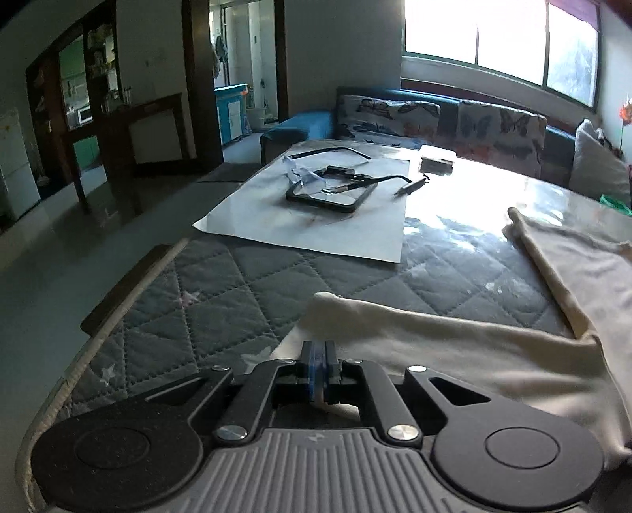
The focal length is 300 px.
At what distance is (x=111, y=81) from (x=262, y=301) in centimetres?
348.8

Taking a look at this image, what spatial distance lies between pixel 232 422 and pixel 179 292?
0.599 feet

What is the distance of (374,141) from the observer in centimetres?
144.5

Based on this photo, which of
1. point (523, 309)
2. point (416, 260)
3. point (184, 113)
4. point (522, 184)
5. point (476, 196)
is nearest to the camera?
point (523, 309)

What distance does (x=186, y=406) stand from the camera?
6.7cm

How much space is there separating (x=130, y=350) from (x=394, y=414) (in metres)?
0.188

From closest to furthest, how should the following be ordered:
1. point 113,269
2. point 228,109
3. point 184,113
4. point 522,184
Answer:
point 522,184, point 113,269, point 184,113, point 228,109

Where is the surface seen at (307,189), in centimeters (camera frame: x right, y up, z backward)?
(-1.4, 10.5, -34.5)

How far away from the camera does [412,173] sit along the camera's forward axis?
40.8cm

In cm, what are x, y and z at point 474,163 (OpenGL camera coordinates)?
(30.4, 22.0, -48.5)

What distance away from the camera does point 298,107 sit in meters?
1.803

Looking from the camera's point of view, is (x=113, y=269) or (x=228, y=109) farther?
(x=228, y=109)

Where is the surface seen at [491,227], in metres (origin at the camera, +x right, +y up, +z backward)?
(0.201, 0.057, -0.297)

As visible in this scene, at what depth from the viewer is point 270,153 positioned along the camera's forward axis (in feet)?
4.064

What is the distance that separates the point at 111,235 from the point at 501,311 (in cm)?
210.1

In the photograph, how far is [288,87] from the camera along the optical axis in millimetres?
1730

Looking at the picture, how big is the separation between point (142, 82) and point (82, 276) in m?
1.820

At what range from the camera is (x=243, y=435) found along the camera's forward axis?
2.32 inches

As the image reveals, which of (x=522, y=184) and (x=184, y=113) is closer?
(x=522, y=184)

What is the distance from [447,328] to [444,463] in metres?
0.143

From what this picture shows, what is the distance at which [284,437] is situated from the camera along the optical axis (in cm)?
6.1

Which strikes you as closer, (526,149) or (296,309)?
(296,309)

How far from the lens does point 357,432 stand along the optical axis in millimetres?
62
